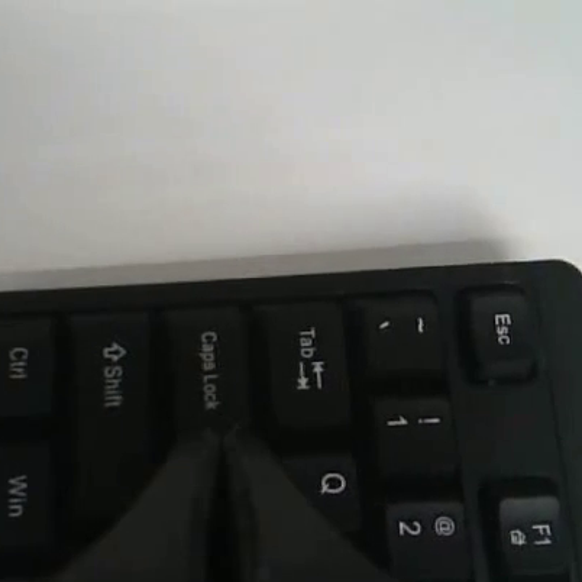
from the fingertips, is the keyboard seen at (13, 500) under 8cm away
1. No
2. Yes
2. Yes
